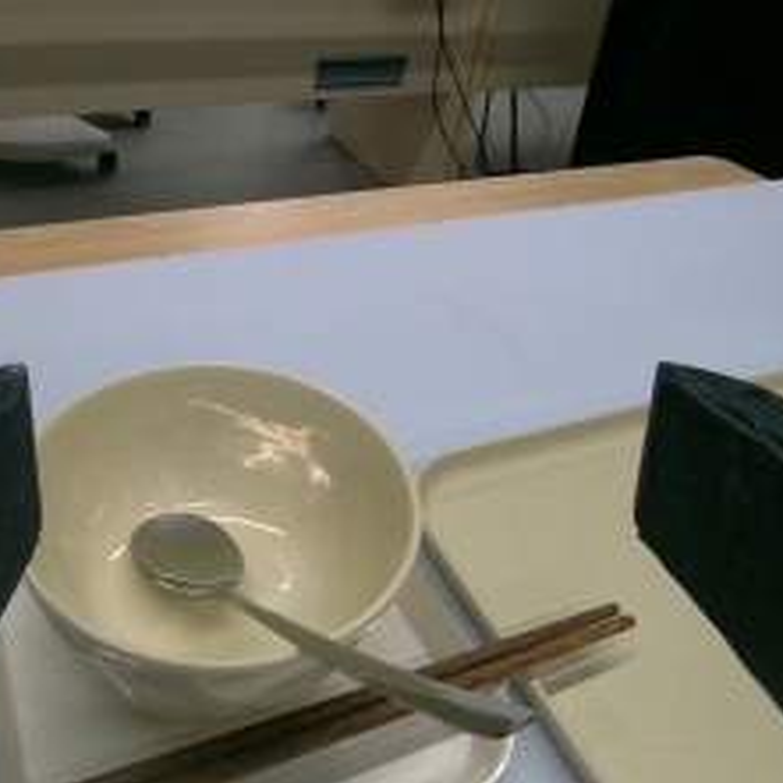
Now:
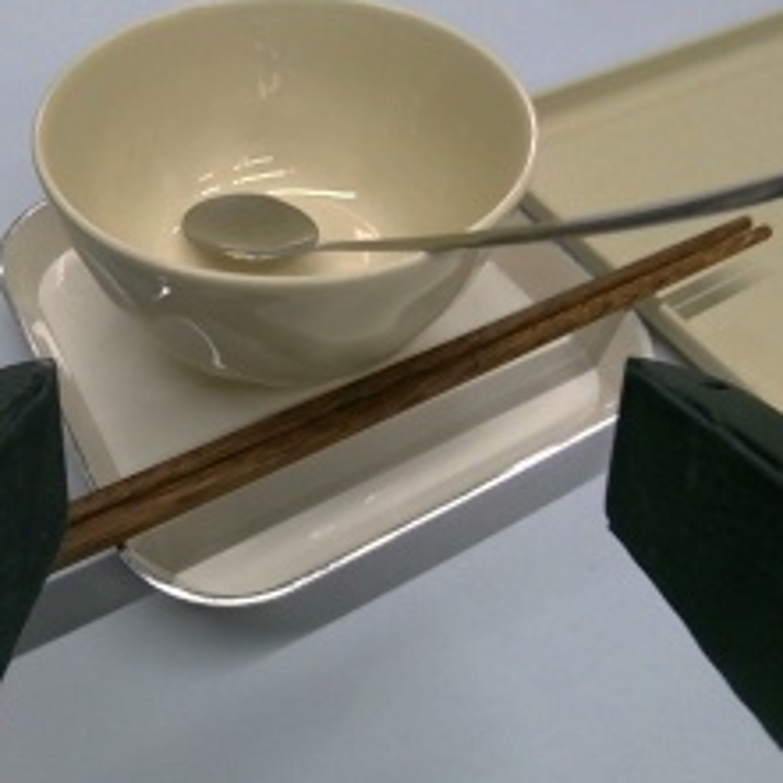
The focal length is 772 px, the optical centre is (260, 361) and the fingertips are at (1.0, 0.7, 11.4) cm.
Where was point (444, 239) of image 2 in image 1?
[312, 641]
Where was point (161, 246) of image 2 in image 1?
[109, 560]
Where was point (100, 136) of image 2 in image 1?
[76, 461]
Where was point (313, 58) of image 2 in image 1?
[260, 417]
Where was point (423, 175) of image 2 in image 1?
[337, 531]
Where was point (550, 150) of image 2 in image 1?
[465, 499]
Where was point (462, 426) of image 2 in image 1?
[341, 776]
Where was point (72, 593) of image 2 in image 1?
out of view
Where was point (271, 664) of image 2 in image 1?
out of view
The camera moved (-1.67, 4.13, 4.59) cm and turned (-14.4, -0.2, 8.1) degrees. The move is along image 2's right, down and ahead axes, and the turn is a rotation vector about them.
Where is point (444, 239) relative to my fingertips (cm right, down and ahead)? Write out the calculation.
Same point in image 1: (312, 641)
Lens distortion: small
Corrected for the turn = (312, 641) rotated by (14.4, 0.2, -8.1) degrees = (335, 427)
Parallax in y = 427 − 239 = 188 px
Pixels from centre = 427 − 361 = 66 px
Depth = (focal length × move down − pixels from centre × move ahead) / parallax = (772 × 4.13 − 66 × 4.59) / 188 = (3188.36 − 302.94) / 188 = 2885.42 / 188 = 15.3 cm
Right of the camera = (x − centre x) × depth / focal length = (444 − 260) × 15.3 / 772 = 3.6 cm
Down from the camera = (y − centre y) × depth / focal length = (239 − 361) × 15.3 / 772 = -2.4 cm
From the fingertips = (right, down, depth) − fingertips = (3.6, -2.4, 15.3) − (1.0, 0.7, 11.4) = (2.6, -3.1, 3.9) cm
Between the fingers? no
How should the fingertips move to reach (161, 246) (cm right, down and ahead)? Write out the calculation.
Same point in image 1: (109, 560)
Lens distortion: small
Corrected for the turn = (109, 560) rotated by (14.4, 0.2, -8.1) degrees = (132, 381)
Parallax in y = 381 − 246 = 135 px
Pixels from centre = 381 − 361 = 20 px
Depth = (focal length × move down − pixels from centre × move ahead) / parallax = (772 × 4.13 − 20 × 4.59) / 135 = (3188.36 − 91.8) / 135 = 3096.56 / 135 = 22.9 cm
Right of the camera = (x − centre x) × depth / focal length = (161 − 260) × 22.9 / 772 = -2.9 cm
Down from the camera = (y − centre y) × depth / focal length = (246 − 361) × 22.9 / 772 = -3.4 cm
From the fingertips = (right, down, depth) − fingertips = (-2.9, -3.4, 22.9) − (1.0, 0.7, 11.4) = (-3.9, -4.1, 11.5) cm
Between the fingers? no
